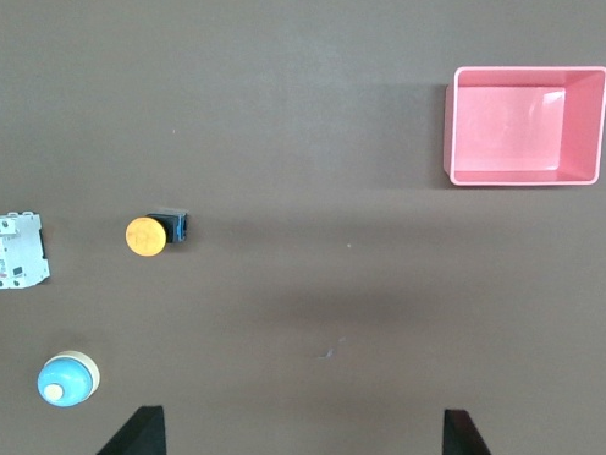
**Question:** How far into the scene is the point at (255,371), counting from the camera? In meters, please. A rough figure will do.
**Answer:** I'd estimate 0.57 m.

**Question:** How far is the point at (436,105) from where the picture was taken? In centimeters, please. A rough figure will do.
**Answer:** 50 cm from the camera.

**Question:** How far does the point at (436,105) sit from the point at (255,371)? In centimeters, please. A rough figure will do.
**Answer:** That's roughly 37 cm.

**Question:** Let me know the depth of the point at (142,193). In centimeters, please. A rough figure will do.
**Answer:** Estimated at 55 cm.

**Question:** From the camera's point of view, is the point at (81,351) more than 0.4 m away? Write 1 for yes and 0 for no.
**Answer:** 1

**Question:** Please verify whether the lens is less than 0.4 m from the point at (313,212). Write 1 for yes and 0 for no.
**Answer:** 0

